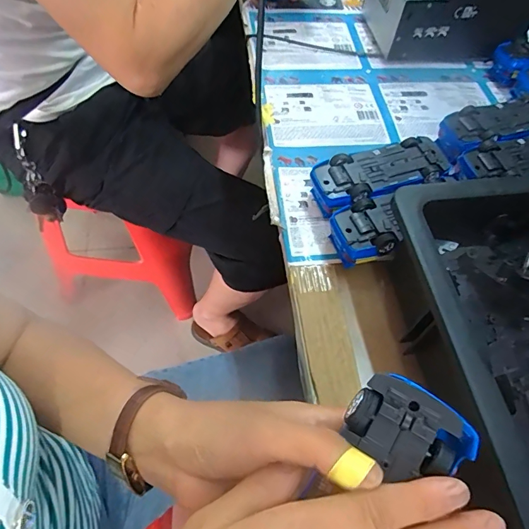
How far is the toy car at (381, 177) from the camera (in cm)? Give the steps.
Opposite edges: (312, 194), (441, 150)
True span ≈ 13.2 cm
Span in pixels = sqrt((441 - 312)^2 + (194 - 150)^2) = 136 px
Focal length ≈ 410 px
Distance = focal length * true span / span in pixels = 410 * 13.2 / 136 = 39.8 cm
